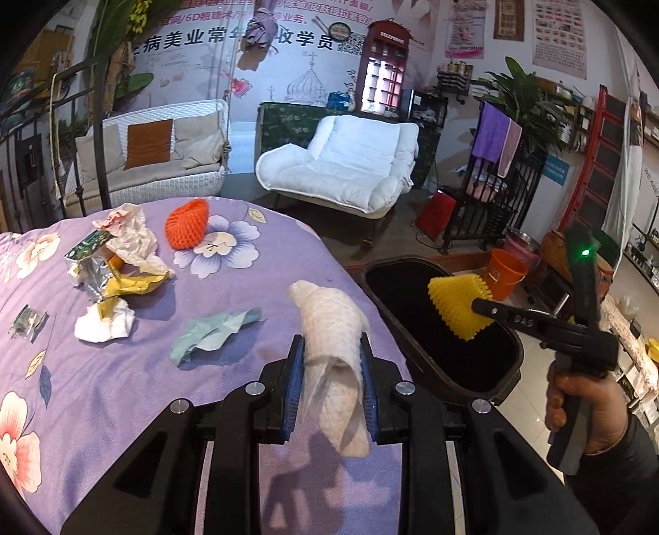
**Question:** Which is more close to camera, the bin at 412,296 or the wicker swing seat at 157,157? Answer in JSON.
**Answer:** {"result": "bin"}

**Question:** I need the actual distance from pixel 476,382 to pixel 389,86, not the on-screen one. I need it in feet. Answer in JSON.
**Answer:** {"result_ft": 10}

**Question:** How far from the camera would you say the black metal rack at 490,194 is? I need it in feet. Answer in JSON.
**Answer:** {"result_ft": 4}

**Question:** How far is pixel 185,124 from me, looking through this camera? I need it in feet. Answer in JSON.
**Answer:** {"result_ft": 4}

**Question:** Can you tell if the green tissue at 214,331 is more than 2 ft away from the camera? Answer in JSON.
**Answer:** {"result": false}

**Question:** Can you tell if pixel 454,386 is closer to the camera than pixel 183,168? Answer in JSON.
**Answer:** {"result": true}

